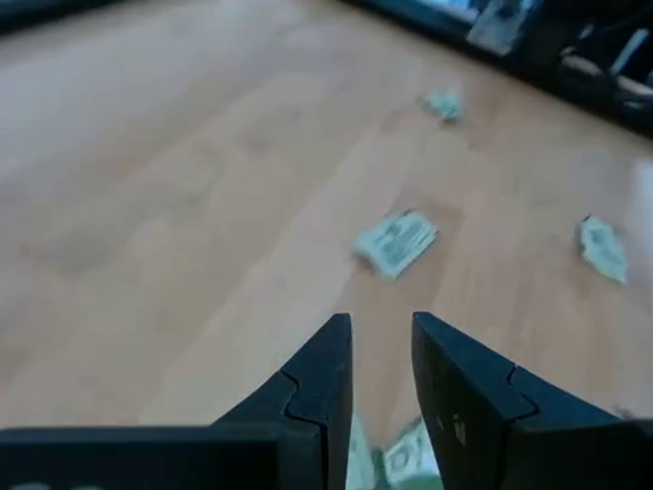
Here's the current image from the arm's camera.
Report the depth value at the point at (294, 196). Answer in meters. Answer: ~0.281 meters
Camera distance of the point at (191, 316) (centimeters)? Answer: ~20.7 centimeters
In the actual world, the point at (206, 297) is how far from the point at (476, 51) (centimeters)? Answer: ~44.9 centimeters
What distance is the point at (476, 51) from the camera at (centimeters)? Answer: ~50.7 centimeters
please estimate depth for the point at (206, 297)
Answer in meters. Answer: ~0.216 meters
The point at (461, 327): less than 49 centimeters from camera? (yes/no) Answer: yes
